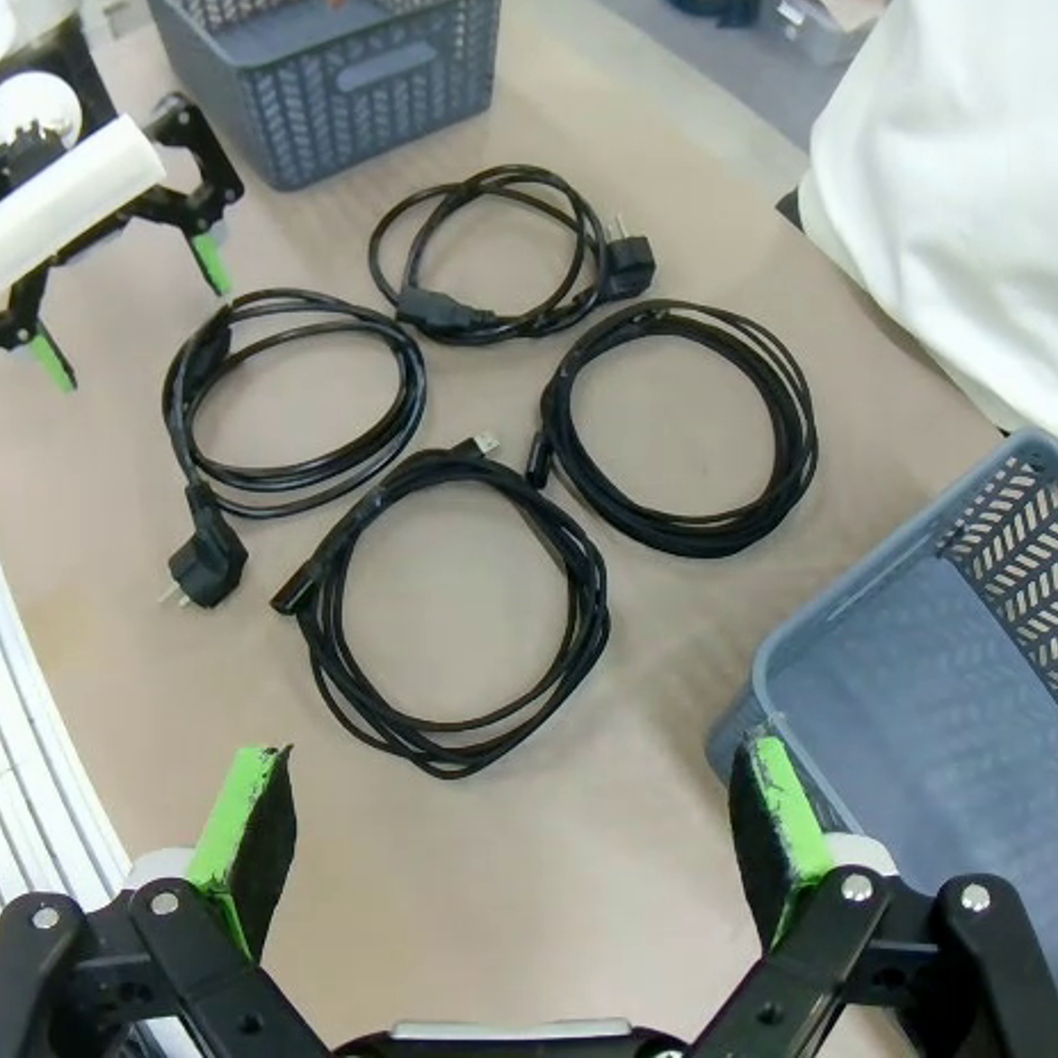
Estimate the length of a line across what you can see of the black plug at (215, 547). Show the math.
Physical size: about 3.4 cm
Opposite edges: (188, 541), (248, 556)
Size in pixels = sqrt((248 - 188)^2 + (556 - 541)^2) = 62 px
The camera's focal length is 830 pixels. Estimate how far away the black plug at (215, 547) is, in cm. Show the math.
Distance = focal length * physical size / size in pixels = 830 * 3.4 / 62 = 45.5 cm
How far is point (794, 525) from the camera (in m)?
0.467
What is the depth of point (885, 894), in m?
0.088
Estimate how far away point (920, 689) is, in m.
0.421
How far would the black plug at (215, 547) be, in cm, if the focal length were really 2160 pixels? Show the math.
Distance = focal length * physical size / size in pixels = 2160 * 3.4 / 62 = 118.5 cm
